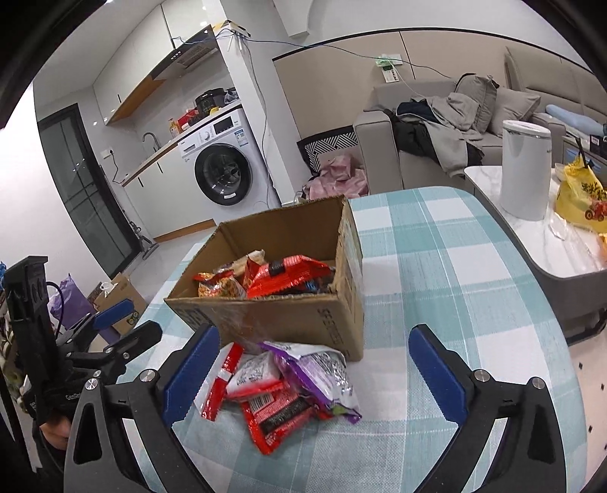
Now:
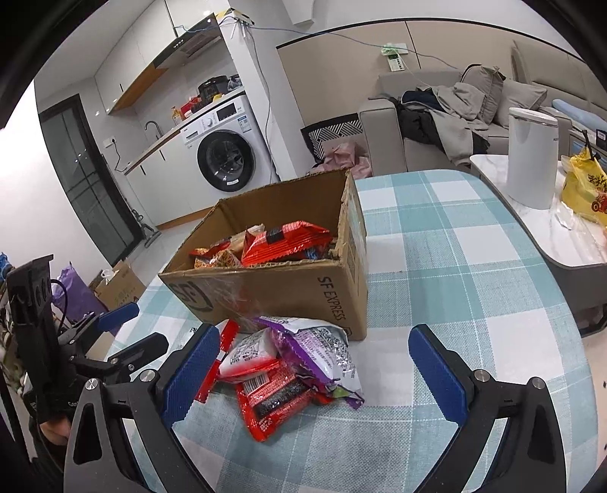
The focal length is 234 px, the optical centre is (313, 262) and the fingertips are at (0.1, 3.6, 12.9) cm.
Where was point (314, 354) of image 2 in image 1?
[315, 377]
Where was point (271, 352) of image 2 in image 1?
[275, 374]
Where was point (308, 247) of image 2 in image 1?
[308, 279]
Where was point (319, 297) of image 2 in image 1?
[319, 325]
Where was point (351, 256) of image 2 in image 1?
[348, 287]
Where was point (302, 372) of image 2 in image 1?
[304, 393]
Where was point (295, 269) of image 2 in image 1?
[297, 302]
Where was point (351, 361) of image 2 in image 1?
[349, 380]
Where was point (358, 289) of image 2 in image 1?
[355, 316]
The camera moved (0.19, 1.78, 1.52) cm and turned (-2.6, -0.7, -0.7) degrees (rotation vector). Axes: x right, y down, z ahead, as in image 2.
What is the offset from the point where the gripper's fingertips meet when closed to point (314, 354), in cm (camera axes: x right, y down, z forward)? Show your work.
Match in image 1: (315, 377)
Lens distortion: too large to triangulate
Estimated depth ≈ 15.0 cm
Right of the camera ≈ 0.0 cm
Down from the camera ≈ 6.3 cm
From the fingertips = (right, down, depth) - fingertips = (0.0, 6.3, 15.0) - (0.1, 3.6, 12.9) = (-0.1, 2.7, 2.1) cm
If I closed now, would that point be between the fingertips? no
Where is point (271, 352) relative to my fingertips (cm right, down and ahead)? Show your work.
Match in image 1: (275, 374)
Lens distortion: small
With the camera's turn undone = (275, 374) rotated by (2.6, 0.7, 0.7) degrees = (277, 361)
Parallax in y = 361 - 352 = 9 px, too small to triangulate
Estimated depth ≈ 19.0 cm
Right of the camera ≈ -3.7 cm
Down from the camera ≈ 7.8 cm
From the fingertips = (right, down, depth) - fingertips = (-3.7, 7.8, 19.0) - (0.1, 3.6, 12.9) = (-3.8, 4.2, 6.1) cm
If I closed now, would that point be between the fingertips? no
